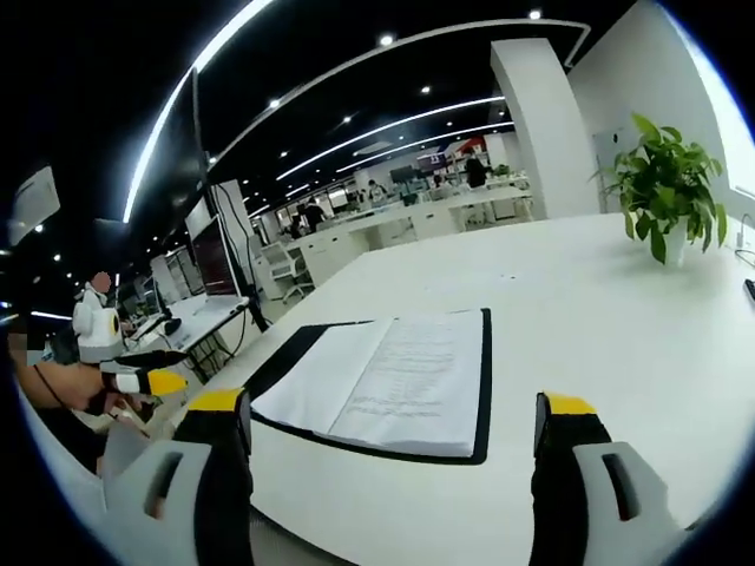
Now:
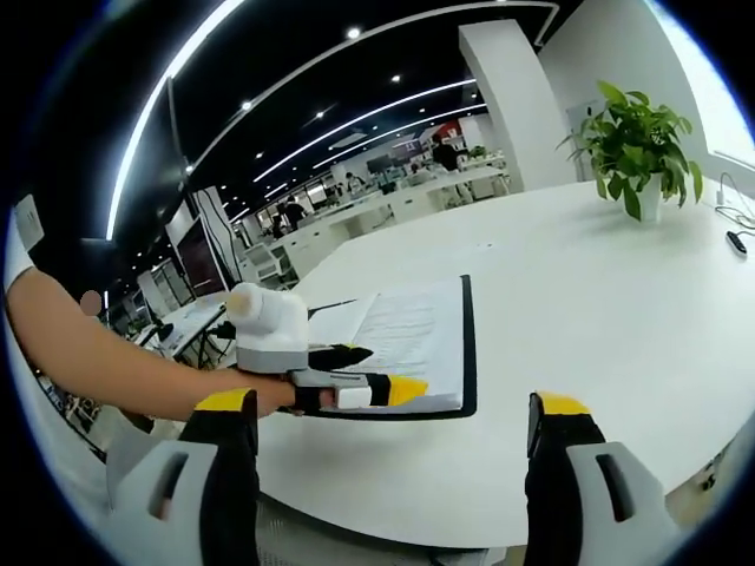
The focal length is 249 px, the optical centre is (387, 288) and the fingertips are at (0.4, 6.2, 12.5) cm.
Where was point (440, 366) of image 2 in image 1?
[455, 409]
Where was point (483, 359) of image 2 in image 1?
[498, 404]
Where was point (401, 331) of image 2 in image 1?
[417, 365]
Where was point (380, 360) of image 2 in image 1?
[393, 394]
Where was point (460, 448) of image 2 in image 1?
[467, 494]
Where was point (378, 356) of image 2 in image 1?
[391, 390]
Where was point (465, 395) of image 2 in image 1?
[476, 443]
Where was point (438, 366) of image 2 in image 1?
[452, 408]
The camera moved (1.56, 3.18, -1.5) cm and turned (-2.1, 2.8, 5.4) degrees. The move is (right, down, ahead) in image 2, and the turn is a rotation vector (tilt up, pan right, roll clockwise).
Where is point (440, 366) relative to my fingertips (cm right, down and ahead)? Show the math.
Match in image 1: (455, 409)
Lens distortion: too large to triangulate
Depth by eye ≈ 28.9 cm
Right of the camera ≈ 6.5 cm
Down from the camera ≈ 9.6 cm
From the fingertips = (right, down, depth) - fingertips = (6.5, 9.6, 28.9) - (0.4, 6.2, 12.5) = (6.1, 3.4, 16.4) cm
If I closed now, would that point be between the fingertips? no
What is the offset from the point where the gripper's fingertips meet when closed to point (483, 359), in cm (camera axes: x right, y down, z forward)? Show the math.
Match in image 1: (498, 404)
Lens distortion: too large to triangulate
Depth by eye ≈ 28.8 cm
Right of the camera ≈ 12.0 cm
Down from the camera ≈ 8.9 cm
From the fingertips = (right, down, depth) - fingertips = (12.0, 8.9, 28.8) - (0.4, 6.2, 12.5) = (11.6, 2.7, 16.3) cm
If I closed now, would that point be between the fingertips? no
